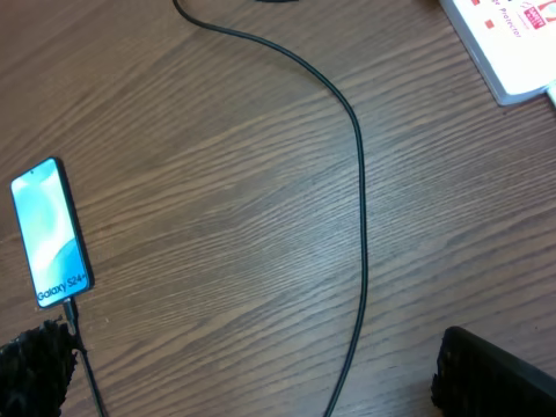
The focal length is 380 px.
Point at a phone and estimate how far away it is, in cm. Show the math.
Pixel: (42, 196)
Edges: (34, 167), (66, 296)
Size in the image = sqrt((66 - 34)^2 + (296 - 167)^2) = 133 px
Physical size ≈ 15.4 cm
Distance from the camera = focal length * physical size / size in the image = 380 * 15.4 / 133 = 44.0 cm
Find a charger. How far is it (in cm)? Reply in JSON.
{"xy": [528, 41], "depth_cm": 26.7}
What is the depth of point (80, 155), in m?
0.423
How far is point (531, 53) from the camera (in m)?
0.266
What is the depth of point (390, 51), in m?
0.325
